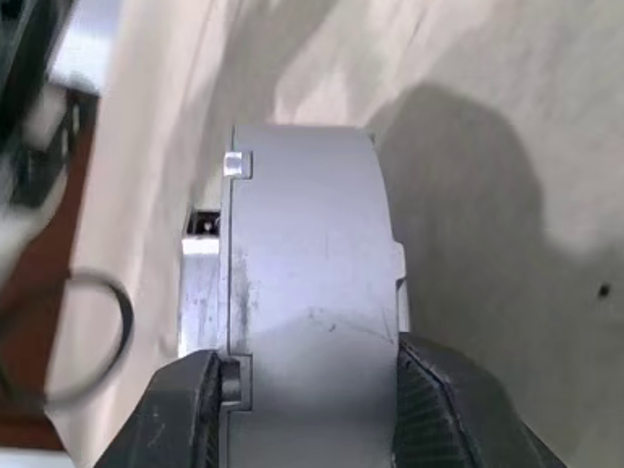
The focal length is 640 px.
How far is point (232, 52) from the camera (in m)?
0.28
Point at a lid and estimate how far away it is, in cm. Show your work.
Pixel: (308, 324)
Edge pixels: (235, 358), (394, 362)
Span in the image = sqrt((394 - 235)^2 + (362 - 358)^2) = 159 px
Physical span: about 2.2 cm
Distance = focal length * physical span / span in the image = 640 * 2.2 / 159 = 8.9 cm
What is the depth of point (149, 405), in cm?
7.6
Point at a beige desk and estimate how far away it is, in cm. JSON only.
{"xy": [608, 112], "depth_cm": 10.4}
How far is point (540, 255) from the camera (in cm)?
11.4
